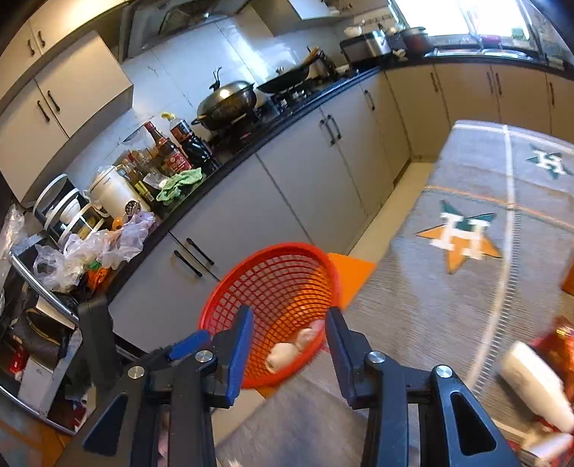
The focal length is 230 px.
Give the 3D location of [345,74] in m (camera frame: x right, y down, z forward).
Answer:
(0.366, -1.023, 1.193)

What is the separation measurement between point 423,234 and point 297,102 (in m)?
0.948

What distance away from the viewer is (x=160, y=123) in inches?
38.07

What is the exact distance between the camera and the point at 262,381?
0.185m

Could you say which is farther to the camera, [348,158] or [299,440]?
[348,158]

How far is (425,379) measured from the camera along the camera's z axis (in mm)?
61

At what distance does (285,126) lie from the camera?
816mm

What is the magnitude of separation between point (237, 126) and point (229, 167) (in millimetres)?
422

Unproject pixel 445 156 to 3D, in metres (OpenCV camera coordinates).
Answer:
(0.260, -0.132, 0.302)

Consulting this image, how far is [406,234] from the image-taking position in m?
0.239

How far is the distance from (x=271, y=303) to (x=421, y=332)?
0.269 meters

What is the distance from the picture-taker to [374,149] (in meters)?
1.200

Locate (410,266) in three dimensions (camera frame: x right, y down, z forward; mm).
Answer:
(125, 32, 207)

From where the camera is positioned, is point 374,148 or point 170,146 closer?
point 170,146

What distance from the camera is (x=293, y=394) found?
171mm

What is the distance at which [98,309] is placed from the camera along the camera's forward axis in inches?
4.71

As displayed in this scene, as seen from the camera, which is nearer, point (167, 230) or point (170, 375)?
point (170, 375)

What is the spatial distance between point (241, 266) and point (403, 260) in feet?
0.761

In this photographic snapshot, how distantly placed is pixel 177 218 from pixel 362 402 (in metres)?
0.690

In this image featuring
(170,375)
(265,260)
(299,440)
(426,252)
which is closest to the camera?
(170,375)

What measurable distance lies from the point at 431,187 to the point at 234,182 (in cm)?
60.8

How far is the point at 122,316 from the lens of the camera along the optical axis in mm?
567

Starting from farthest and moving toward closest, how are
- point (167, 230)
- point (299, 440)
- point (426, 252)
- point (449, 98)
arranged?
point (449, 98)
point (167, 230)
point (426, 252)
point (299, 440)
